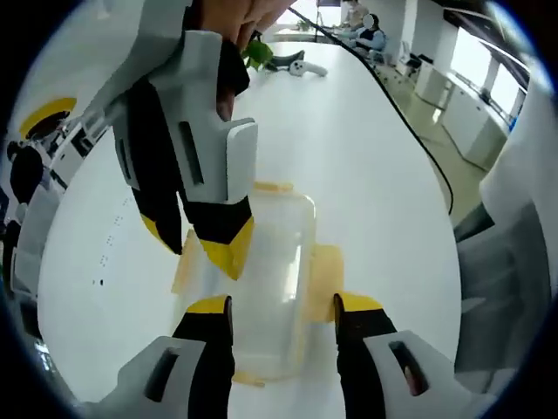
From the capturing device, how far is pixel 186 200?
7.5 cm

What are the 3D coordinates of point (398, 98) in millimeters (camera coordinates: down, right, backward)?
(-1807, 1845, -2158)

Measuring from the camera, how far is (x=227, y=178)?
0.209 ft

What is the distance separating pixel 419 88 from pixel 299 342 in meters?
3.952

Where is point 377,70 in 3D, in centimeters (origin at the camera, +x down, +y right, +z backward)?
(-283.3, 191.0, -258.0)

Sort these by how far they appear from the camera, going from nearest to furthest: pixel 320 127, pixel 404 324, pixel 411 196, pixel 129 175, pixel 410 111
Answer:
1. pixel 129 175
2. pixel 404 324
3. pixel 411 196
4. pixel 320 127
5. pixel 410 111

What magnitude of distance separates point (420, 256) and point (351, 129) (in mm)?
274

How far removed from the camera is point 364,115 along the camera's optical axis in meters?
0.372

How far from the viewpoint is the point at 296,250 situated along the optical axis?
0.217 meters

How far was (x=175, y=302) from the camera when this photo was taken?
18.4cm

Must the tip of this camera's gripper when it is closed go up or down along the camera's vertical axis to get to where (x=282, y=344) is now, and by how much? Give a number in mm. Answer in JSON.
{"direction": "down", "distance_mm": 93}

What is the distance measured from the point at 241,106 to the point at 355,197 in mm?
353

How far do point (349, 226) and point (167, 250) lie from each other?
25.1 cm

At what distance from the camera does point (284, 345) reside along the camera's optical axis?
0.161 m

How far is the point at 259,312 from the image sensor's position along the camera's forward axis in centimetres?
18.1

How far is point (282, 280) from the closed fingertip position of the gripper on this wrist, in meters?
0.081

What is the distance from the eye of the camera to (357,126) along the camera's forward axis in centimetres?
34.7

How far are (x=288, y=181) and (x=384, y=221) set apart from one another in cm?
15.3

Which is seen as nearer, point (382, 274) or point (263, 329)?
point (263, 329)

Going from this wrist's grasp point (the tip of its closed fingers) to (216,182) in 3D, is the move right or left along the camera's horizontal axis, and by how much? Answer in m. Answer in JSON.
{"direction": "left", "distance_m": 0.022}

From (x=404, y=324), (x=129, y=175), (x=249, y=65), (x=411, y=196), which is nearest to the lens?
(x=129, y=175)

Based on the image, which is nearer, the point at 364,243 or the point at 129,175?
the point at 129,175

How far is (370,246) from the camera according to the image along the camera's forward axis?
0.215 m

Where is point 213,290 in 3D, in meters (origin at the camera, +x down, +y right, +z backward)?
(0.094, -0.083, -0.194)

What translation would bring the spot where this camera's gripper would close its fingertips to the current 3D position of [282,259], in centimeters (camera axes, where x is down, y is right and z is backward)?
(0.7, 0.2, -8.9)

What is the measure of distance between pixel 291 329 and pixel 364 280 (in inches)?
3.99

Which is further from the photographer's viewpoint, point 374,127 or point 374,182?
point 374,127
